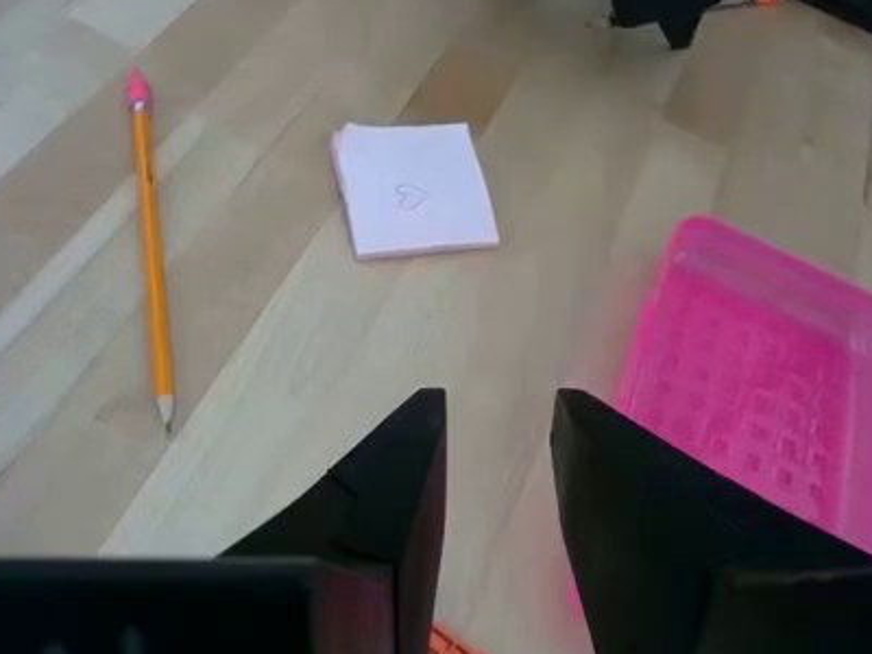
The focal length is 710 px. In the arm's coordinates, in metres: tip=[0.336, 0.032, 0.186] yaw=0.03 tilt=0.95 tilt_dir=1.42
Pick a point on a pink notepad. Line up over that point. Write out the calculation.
Pink notepad: pixel (415, 192)
Spot straight below the gripper: (342, 629)
Error right in the picture ~ 0.021 m
Error up in the picture ~ 0.207 m
Picture right, in the arm's axes = (cos(yaw), sin(yaw)) = (cos(0.03), sin(0.03)) = (1.000, 0.030)
Picture up, in the arm's axes = (-sin(yaw), cos(yaw)) = (-0.030, 1.000)
Move = error right * picture right + error up * picture up = 0.021 * (1.000, 0.030) + 0.207 * (-0.030, 1.000) = (0.015, 0.208) m
New position = tip + move = (0.336, 0.032) + (0.015, 0.208) = (0.351, 0.240) m
Distance to move = sqrt(0.015**2 + 0.208**2) = 0.209 m
Lined up to begin with (within 0.02 m)? 0.209 >= 0.02, so no
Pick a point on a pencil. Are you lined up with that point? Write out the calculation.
Pencil: pixel (138, 90)
Spot straight below the gripper: (342, 629)
Error right in the picture ~ -0.126 m
Error up in the picture ~ 0.254 m
Picture right, in the arm's axes = (cos(yaw), sin(yaw)) = (cos(0.03), sin(0.03)) = (1.000, 0.030)
Picture up, in the arm's axes = (-sin(yaw), cos(yaw)) = (-0.030, 1.000)
Move = error right * picture right + error up * picture up = -0.126 * (1.000, 0.030) + 0.254 * (-0.030, 1.000) = (-0.134, 0.250) m
New position = tip + move = (0.336, 0.032) + (-0.134, 0.250) = (0.202, 0.282) m
Distance to move = sqrt((-0.134)**2 + 0.250**2) = 0.284 m
Lined up (within 0.02 m)? 0.284 >= 0.02, so no
